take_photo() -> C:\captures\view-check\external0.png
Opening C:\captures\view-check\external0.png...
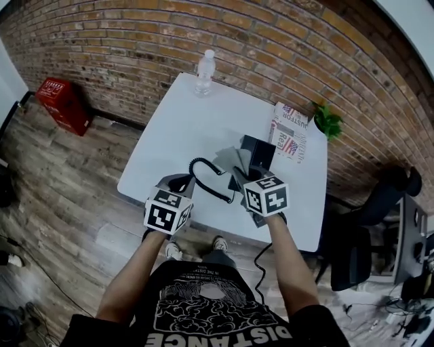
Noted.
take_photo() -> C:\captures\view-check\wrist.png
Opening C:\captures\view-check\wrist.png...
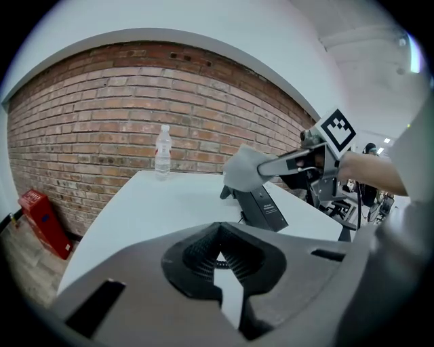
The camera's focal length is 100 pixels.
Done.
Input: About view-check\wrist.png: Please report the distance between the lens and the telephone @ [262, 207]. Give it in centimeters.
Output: 25.2
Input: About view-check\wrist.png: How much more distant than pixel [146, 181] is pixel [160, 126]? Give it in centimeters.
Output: 6.5
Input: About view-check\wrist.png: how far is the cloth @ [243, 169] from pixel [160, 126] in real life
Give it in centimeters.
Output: 46.3
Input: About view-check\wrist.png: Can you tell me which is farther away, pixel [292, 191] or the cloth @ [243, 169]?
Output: pixel [292, 191]
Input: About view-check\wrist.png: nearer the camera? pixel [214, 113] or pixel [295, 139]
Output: pixel [214, 113]
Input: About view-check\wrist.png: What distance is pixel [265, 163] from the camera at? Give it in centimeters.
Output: 19.1
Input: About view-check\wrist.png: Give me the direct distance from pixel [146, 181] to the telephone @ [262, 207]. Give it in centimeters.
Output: 43.7
